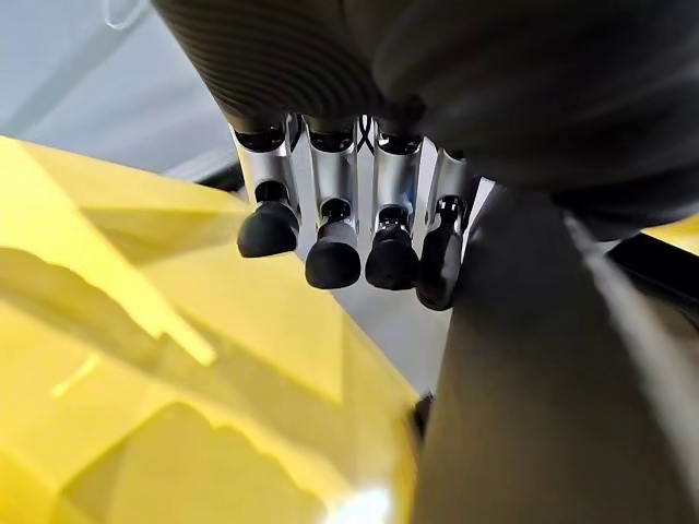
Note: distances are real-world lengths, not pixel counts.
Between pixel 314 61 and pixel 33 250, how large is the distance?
153mm

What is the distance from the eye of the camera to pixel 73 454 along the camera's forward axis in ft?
0.351

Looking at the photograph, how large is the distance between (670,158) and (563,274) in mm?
28

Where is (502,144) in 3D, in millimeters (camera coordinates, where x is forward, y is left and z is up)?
(70, -30, 28)

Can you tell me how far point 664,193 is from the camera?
69 mm

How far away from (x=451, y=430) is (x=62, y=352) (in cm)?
14.0

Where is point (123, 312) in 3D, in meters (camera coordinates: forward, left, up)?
(0.160, 0.108, -0.014)

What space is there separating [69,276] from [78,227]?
3.5cm

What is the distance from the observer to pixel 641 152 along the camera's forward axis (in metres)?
0.063

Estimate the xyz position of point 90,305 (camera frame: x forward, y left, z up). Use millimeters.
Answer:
(150, 116, -10)

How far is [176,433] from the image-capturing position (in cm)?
13.9

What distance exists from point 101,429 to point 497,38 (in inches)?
6.17

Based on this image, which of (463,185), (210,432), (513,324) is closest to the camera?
(513,324)

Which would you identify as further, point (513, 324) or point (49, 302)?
point (49, 302)

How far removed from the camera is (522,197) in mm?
93

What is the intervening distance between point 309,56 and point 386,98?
18mm

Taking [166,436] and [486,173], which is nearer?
[486,173]

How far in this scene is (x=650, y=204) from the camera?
72 mm

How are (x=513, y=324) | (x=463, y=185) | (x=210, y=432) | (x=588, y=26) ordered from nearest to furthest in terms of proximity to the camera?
(x=588, y=26) < (x=513, y=324) < (x=463, y=185) < (x=210, y=432)

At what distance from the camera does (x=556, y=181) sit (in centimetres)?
7.4

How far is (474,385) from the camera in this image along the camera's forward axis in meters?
0.084

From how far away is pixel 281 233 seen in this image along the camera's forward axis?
124mm

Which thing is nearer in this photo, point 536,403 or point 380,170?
point 536,403
